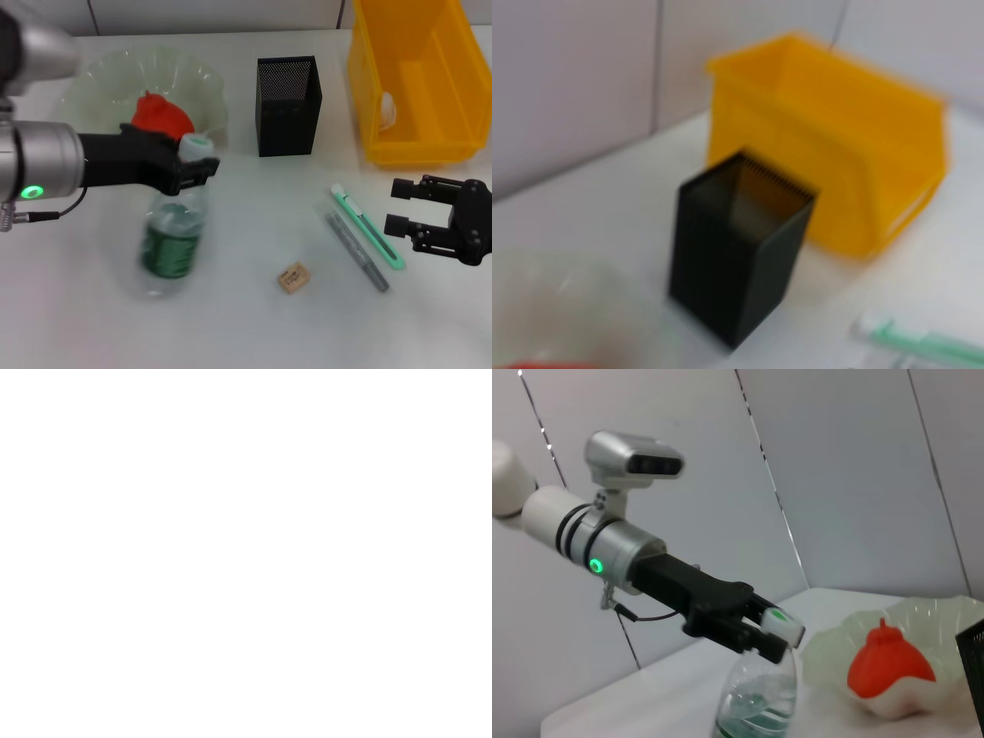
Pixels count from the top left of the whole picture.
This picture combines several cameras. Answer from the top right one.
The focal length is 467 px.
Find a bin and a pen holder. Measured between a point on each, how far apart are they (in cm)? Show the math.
Bin: pixel (838, 176), depth ≈ 39.0 cm
Pen holder: pixel (738, 257), depth ≈ 30.6 cm
Gap in the image plane ≈ 10.0 cm
Depth gap = 39.0 - 30.6 = 8.4 cm
Distance = sqrt(gap in the image plane^2 + depth gap^2) = sqrt(10.0^2 + 8.4^2) = 13.1 cm
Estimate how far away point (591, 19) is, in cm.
42.8
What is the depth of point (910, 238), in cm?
49.4
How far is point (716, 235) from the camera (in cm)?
31.3
